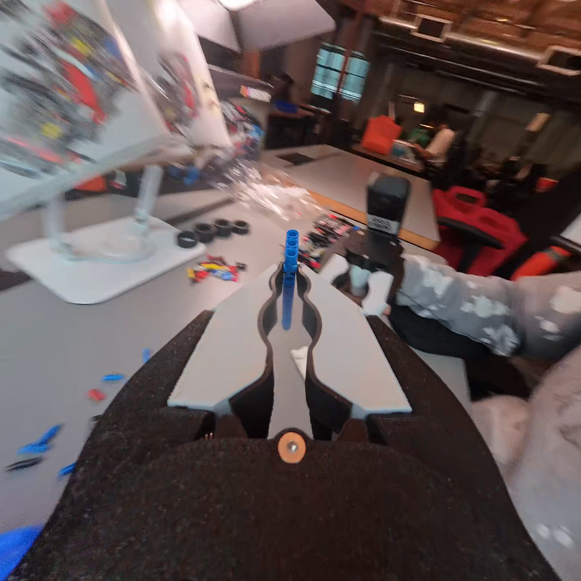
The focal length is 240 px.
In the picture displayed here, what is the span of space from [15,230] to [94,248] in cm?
12.3

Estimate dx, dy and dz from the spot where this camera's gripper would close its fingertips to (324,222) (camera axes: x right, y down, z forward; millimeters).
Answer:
(75, -135, 382)

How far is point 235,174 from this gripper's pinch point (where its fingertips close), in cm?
63.2

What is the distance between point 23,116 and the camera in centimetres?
19.1

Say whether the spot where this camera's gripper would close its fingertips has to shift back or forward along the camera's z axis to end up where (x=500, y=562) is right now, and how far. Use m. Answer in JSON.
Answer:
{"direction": "back", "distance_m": 0.115}

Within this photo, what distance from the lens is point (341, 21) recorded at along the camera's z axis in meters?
4.17

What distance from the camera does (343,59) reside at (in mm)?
4623

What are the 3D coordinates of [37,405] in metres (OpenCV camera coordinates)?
(-0.229, 0.104, 0.220)

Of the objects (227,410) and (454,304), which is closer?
(227,410)

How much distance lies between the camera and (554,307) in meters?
0.34

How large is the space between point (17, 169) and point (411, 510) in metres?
0.32

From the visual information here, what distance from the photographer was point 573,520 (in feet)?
0.62

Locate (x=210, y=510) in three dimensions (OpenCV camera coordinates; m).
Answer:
(-0.014, 0.039, 0.043)

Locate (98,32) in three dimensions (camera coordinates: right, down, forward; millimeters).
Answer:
(-179, -241, 227)

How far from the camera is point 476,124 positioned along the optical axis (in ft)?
16.01

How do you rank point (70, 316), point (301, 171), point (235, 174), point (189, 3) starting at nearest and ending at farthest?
point (70, 316)
point (189, 3)
point (235, 174)
point (301, 171)

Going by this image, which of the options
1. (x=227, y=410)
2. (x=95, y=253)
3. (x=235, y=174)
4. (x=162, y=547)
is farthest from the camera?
(x=235, y=174)

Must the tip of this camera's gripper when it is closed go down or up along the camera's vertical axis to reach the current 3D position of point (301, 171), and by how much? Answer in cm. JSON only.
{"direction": "up", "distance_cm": 46.0}

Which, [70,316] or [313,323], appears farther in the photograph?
[70,316]

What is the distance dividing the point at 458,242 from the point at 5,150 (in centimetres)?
120.2

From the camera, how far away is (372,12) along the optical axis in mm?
4612

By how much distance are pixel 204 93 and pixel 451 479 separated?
578mm

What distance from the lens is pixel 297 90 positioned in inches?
174.65

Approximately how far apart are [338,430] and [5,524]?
257 mm

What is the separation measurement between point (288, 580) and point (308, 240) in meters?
0.51

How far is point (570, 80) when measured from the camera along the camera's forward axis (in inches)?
159.90

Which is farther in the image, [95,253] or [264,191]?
[264,191]
